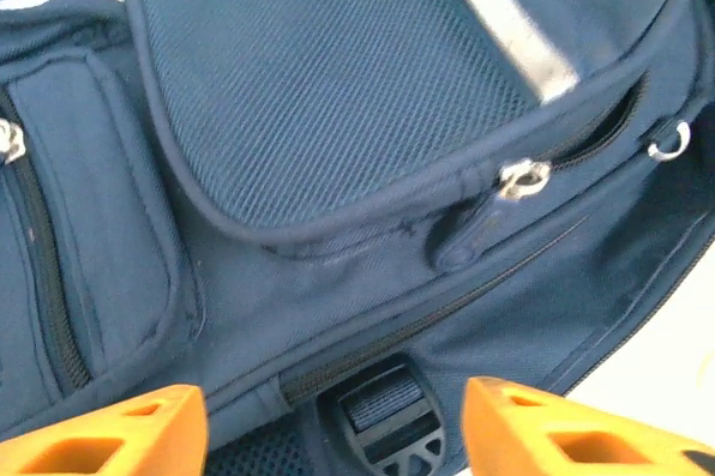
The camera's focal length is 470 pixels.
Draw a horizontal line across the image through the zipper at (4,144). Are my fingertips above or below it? Below.
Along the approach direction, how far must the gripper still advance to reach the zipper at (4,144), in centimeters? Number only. 7.9
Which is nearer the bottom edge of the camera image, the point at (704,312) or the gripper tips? The gripper tips.
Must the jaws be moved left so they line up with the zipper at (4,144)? Yes.
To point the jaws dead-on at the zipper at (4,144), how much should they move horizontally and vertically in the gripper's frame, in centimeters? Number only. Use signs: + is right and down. [-10.8, -3.1]
